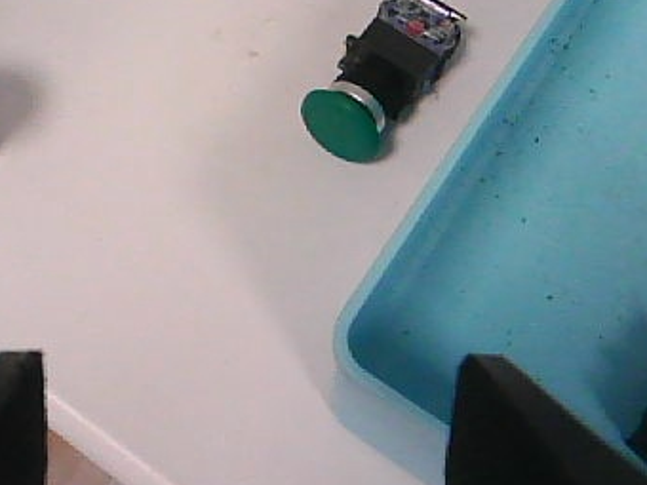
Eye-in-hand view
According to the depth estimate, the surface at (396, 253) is 28.8 centimetres from the camera.
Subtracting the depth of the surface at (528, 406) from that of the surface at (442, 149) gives 31.2 centimetres.
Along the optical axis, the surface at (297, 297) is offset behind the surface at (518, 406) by 28.0 centimetres.
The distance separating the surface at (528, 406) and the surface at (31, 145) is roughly 32.9 centimetres.
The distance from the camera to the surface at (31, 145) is 39.1 centimetres.
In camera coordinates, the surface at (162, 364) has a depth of 36.6 centimetres.
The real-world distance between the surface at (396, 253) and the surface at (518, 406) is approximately 18.6 centimetres.
